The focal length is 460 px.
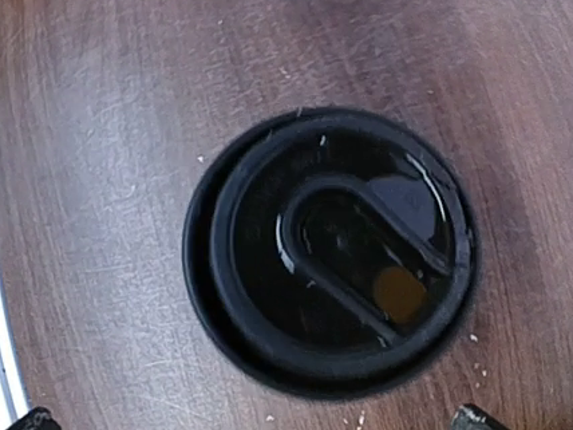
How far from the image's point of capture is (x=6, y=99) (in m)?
0.271

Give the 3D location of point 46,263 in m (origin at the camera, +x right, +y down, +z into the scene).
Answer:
(-0.149, 0.031, 0.254)

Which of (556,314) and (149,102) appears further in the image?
(149,102)

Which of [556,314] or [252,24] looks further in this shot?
[252,24]

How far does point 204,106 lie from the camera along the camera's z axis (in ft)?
0.844

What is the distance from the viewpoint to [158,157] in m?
0.256

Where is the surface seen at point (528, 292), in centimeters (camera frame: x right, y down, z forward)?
(13.7, 4.4, 23.0)

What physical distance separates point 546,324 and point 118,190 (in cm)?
26.2

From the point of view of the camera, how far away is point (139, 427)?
0.238 m

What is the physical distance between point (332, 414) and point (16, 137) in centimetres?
26.5

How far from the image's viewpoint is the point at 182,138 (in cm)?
25.6

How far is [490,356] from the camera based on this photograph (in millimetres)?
228

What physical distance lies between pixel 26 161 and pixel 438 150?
257 mm

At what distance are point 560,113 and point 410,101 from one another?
0.098 m

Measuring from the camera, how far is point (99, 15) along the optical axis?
0.272 metres

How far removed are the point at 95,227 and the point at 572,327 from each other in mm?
288

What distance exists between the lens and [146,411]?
23.9cm

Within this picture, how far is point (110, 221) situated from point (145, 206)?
24 millimetres

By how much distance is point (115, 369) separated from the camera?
24.3 cm

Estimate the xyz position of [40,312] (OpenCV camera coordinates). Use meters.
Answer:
(-0.152, 0.063, 0.251)
